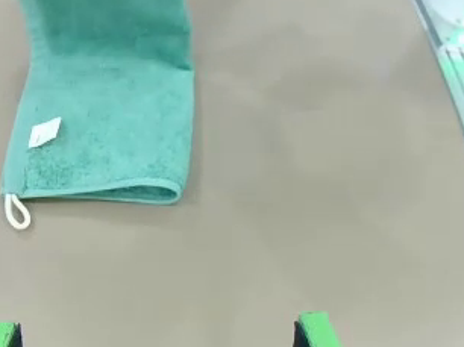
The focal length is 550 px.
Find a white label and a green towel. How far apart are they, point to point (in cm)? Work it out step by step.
White label: pixel (43, 132), depth ~ 52.1 cm
Green towel: pixel (109, 71), depth ~ 56.3 cm
Gap across the image ~ 9.1 cm
Depth gap = 56.3 - 52.1 = 4.2 cm
Straight-line distance = sqrt(gap across the image**2 + depth gap**2) = sqrt(9.1**2 + 4.2**2) = 10.0 cm
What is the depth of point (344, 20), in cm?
62.6
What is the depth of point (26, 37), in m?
0.61
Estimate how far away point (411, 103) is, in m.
0.55
